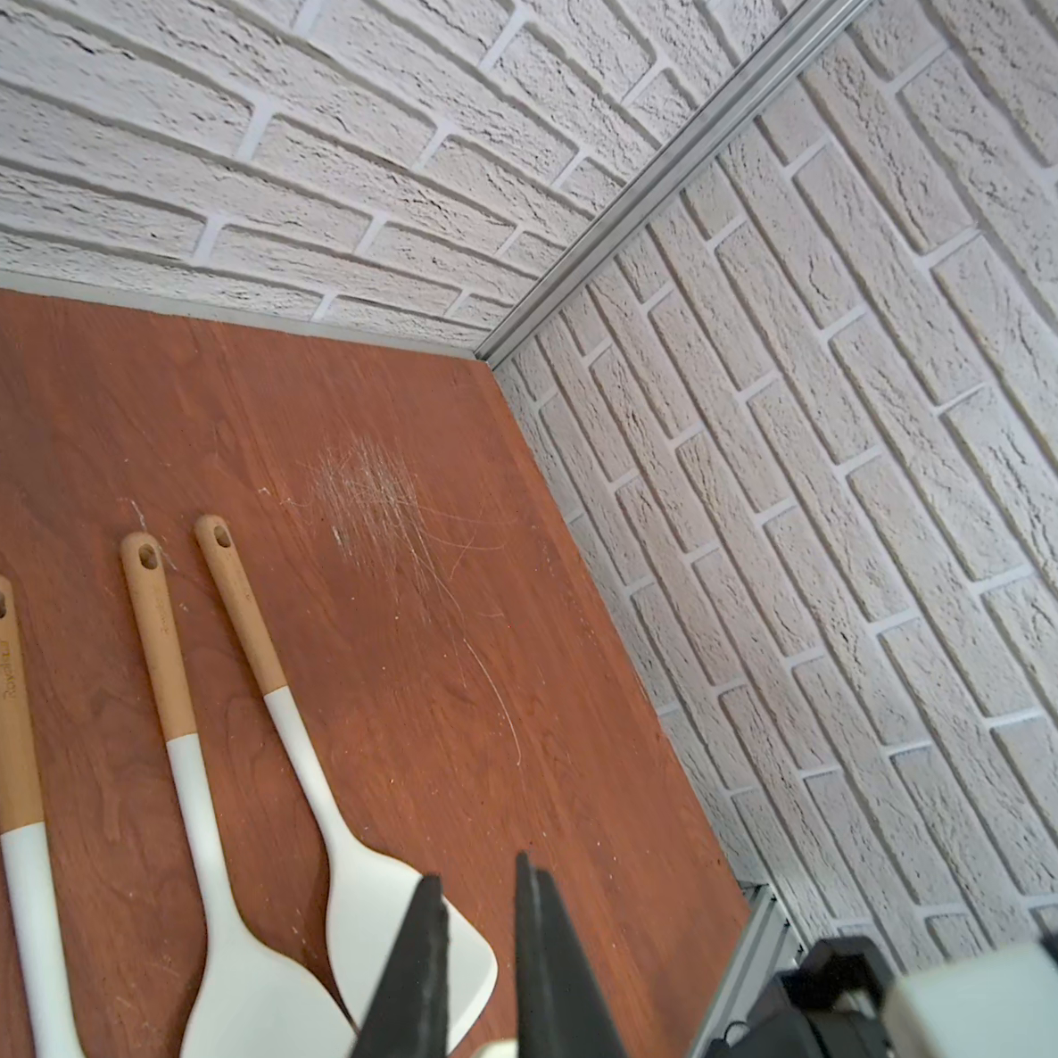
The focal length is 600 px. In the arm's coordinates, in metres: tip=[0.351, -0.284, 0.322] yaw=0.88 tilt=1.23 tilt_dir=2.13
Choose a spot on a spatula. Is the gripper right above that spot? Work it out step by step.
Spatula: at (372, 882)
Spot straight below the gripper: (56, 983)
Error right in the picture ~ 0.160 m
Error up in the picture ~ 0.056 m
Picture right, in the arm's axes = (cos(yaw), sin(yaw)) = (cos(0.88), sin(0.88)) = (0.637, 0.771)
Picture up, in the arm's axes = (-sin(yaw), cos(yaw)) = (-0.771, 0.637)
Move = error right * picture right + error up * picture up = 0.160 * (0.637, 0.771) + 0.056 * (-0.771, 0.637) = (0.059, 0.159) m
Goal = tip + move = (0.351, -0.284) + (0.059, 0.159) = (0.410, -0.125) m
Distance to move = sqrt(0.059**2 + 0.159**2) = 0.170 m
Lined up (within 0.02 m)? 0.170 >= 0.02, so no
